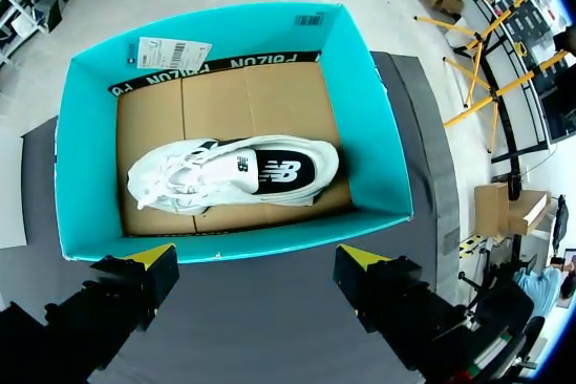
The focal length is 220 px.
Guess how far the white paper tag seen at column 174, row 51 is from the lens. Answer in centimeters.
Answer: 28.2 cm.
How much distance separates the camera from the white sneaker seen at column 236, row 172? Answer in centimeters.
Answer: 24.8 cm.
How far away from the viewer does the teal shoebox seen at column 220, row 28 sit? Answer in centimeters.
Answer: 25.6 cm.
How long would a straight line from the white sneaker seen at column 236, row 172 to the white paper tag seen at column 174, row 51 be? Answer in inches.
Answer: 8.2 in.
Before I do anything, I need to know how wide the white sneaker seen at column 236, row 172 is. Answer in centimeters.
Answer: 7.3 cm.
